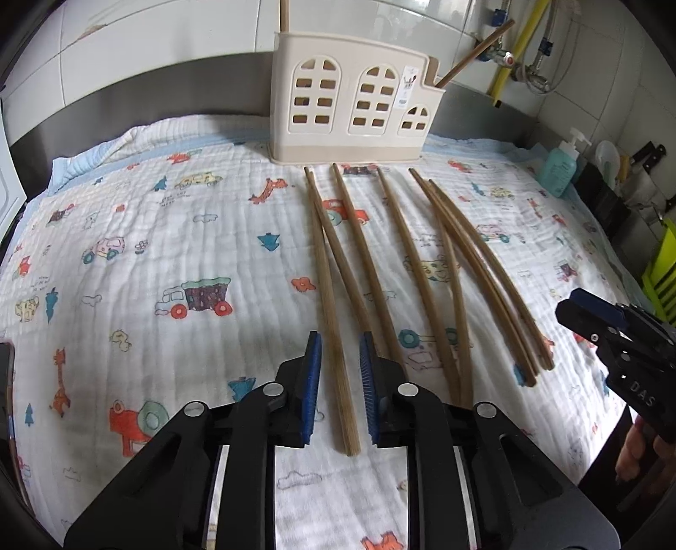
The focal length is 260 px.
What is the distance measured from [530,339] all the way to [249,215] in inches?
9.87

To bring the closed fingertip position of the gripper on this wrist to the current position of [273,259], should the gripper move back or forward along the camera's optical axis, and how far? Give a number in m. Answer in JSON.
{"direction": "forward", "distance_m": 0.044}

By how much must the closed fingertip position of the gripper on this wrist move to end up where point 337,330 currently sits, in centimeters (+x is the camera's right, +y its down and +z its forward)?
(-0.2, -0.2, 1.8)

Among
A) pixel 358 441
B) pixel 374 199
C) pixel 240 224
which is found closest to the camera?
pixel 358 441

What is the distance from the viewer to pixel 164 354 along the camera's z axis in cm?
12.0

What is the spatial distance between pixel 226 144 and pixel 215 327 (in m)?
0.240

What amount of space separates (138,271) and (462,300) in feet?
0.775

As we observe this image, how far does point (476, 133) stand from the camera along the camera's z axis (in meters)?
0.429

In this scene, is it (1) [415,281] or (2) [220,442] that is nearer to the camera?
(2) [220,442]

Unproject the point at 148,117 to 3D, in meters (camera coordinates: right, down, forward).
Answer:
(-0.270, -0.219, 0.240)

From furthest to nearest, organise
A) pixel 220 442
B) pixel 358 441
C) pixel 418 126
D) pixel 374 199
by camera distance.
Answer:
pixel 418 126, pixel 374 199, pixel 358 441, pixel 220 442

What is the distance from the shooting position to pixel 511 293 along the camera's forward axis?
19.0 centimetres

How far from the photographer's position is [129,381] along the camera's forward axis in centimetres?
10.3

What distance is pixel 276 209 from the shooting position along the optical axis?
0.675ft

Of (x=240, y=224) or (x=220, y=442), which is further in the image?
(x=240, y=224)

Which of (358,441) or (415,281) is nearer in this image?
(358,441)

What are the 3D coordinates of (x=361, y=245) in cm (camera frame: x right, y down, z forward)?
(1.5, -2.1, 19.2)

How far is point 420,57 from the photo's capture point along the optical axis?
183 millimetres

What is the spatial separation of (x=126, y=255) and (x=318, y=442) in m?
0.190

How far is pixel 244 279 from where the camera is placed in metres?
0.161

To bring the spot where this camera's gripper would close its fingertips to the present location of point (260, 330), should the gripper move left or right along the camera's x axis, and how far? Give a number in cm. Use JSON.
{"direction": "left", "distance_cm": 4.6}

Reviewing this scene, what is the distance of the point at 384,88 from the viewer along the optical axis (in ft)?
0.685

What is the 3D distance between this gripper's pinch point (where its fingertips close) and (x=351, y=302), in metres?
0.037

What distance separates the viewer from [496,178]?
0.338 m

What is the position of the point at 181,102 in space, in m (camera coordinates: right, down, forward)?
(-0.219, -0.233, 0.248)

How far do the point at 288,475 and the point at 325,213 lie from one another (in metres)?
0.180

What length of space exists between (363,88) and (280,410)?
26.1cm
